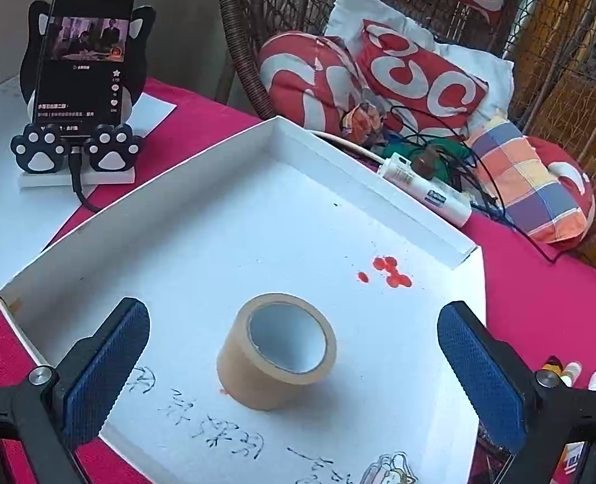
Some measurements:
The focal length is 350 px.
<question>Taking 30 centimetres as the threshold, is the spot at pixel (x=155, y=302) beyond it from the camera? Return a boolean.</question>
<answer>False</answer>
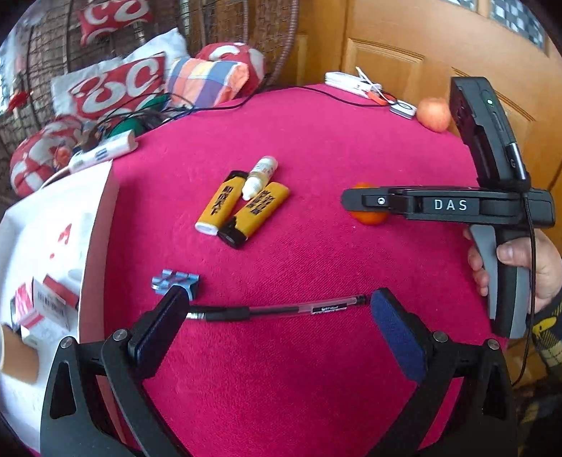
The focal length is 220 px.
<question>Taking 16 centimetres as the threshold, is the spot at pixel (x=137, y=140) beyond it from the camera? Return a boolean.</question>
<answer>True</answer>
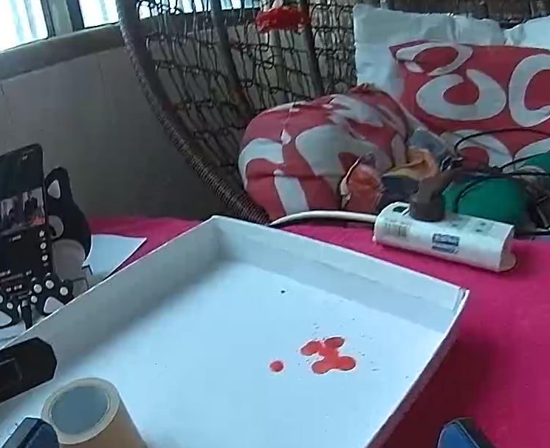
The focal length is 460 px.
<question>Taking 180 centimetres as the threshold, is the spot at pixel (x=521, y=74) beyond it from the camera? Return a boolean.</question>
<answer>False</answer>
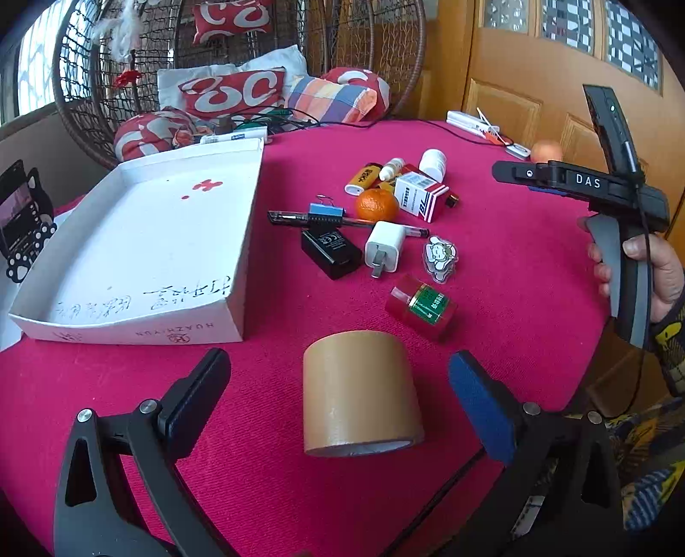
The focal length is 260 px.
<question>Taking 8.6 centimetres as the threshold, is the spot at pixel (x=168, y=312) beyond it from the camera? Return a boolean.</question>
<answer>True</answer>
